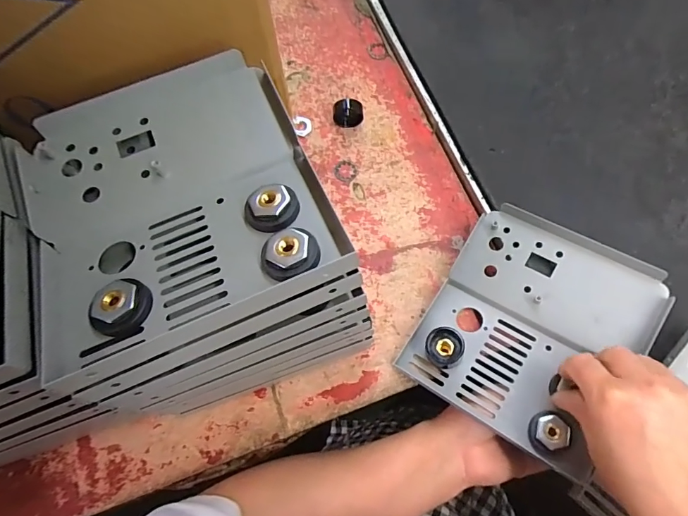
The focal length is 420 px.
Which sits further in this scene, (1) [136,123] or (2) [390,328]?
(2) [390,328]

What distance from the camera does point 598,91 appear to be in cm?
43.7

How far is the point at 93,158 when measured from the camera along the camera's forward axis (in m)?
0.277

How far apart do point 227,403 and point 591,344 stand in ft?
0.957

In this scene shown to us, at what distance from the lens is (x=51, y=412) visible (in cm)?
25.7

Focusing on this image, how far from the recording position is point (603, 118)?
0.423m

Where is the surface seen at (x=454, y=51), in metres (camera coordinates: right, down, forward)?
(0.122, -0.227, 0.462)

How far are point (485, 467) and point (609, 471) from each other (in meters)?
0.102

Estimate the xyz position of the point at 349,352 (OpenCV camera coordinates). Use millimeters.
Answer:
(5, 81, 363)

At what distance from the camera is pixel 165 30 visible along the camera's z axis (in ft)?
0.948

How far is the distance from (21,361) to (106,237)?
8.0 cm

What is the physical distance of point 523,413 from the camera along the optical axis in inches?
12.55

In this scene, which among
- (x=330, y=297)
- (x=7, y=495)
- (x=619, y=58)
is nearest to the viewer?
(x=330, y=297)

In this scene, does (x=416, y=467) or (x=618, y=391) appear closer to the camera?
(x=618, y=391)

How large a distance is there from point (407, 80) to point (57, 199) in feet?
1.141

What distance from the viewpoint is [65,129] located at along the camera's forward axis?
0.924 feet

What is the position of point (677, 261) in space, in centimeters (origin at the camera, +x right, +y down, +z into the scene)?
(28.8, 0.3, 35.3)

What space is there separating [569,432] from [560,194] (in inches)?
8.14

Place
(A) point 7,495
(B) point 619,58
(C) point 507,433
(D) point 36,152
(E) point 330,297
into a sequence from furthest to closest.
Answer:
(B) point 619,58
(A) point 7,495
(C) point 507,433
(D) point 36,152
(E) point 330,297

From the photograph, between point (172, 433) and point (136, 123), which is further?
point (172, 433)

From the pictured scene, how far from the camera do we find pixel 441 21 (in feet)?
1.564

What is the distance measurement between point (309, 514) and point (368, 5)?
1.694 ft

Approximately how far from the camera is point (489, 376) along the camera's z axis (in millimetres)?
339
